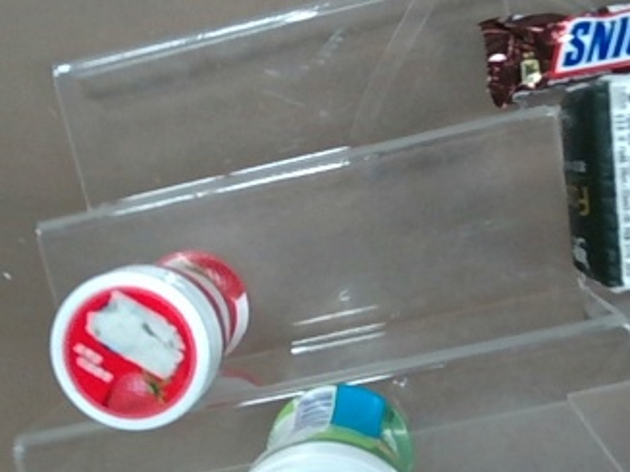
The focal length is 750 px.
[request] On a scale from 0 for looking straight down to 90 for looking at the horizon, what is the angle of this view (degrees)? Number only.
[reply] 7
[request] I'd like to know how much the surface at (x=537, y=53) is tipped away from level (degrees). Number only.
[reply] 27
